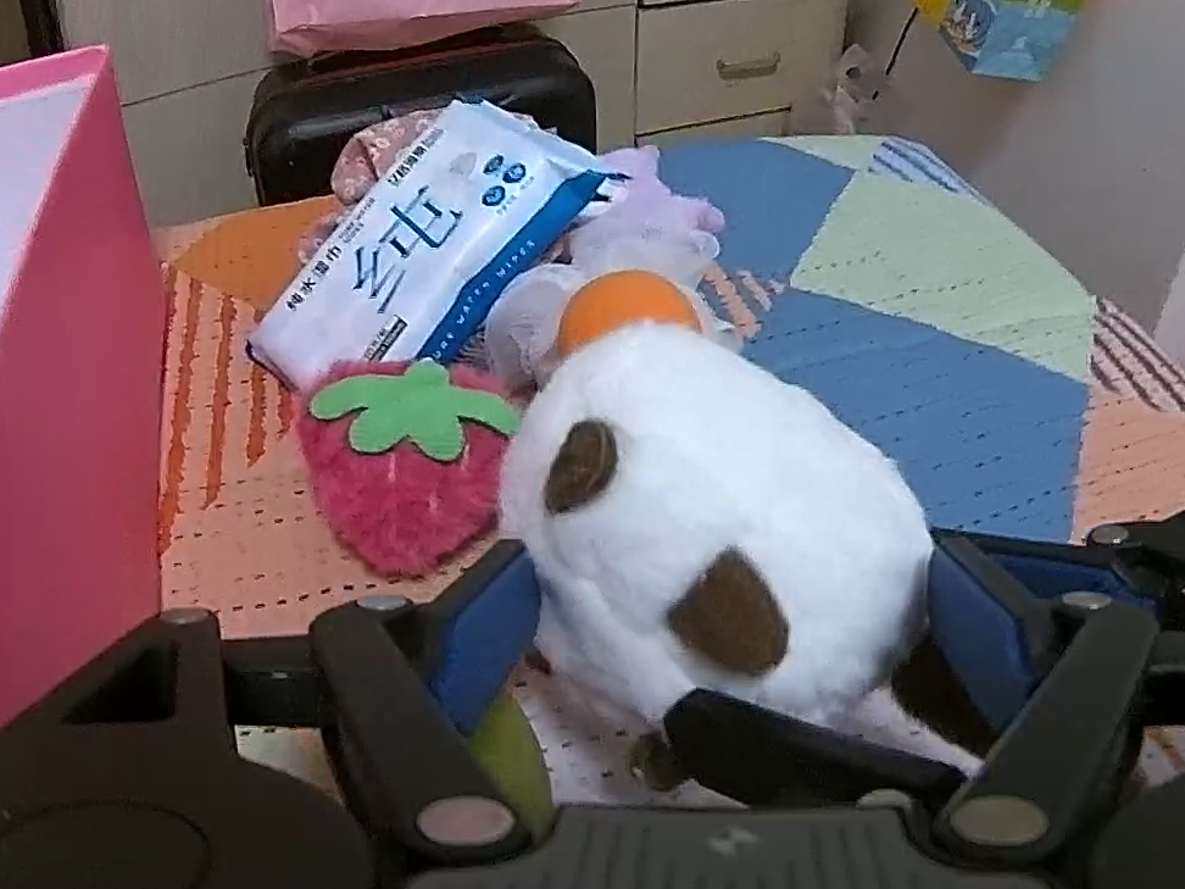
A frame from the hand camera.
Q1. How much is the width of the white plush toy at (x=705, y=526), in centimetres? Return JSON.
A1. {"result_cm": 7.6}

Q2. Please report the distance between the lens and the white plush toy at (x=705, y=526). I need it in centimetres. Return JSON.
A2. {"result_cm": 14.2}

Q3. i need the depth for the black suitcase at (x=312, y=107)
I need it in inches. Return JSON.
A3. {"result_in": 30.8}

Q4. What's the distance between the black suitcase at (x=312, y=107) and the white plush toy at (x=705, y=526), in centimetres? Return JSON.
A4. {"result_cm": 79.2}

